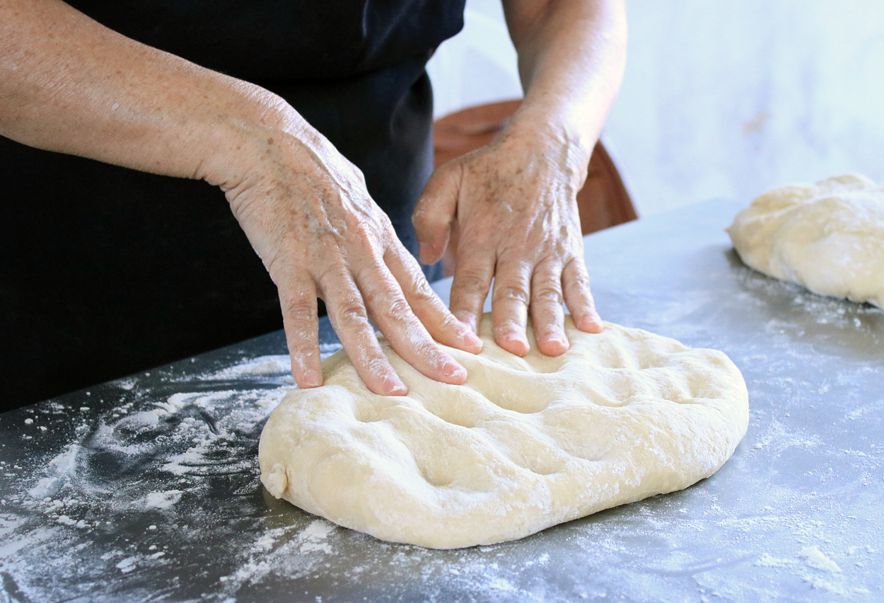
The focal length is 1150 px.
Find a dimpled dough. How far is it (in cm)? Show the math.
Location: (506, 439)
Edges: (262, 471), (747, 403)
Span in pixels = √((747 − 262)² + (471 − 403)²) = 490 px
Actual span ≈ 31.0 cm
Depth = focal length × actual span ÷ span in pixels = 1150 × 31.0 ÷ 490 = 72.8 cm
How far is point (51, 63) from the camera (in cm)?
75.5
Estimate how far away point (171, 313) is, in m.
0.994
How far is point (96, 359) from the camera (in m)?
0.978
